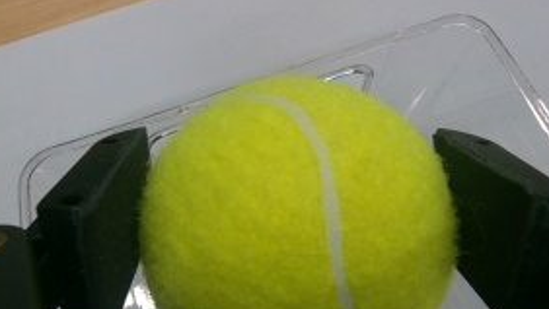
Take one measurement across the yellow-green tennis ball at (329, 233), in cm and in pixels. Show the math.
Physical size: about 6.9 cm
Endpoints: (141, 233), (454, 233)
Apparent size = 454 - 141 = 313 px
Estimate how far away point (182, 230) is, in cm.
8.5
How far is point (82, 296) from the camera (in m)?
0.079
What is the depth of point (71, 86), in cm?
23.0
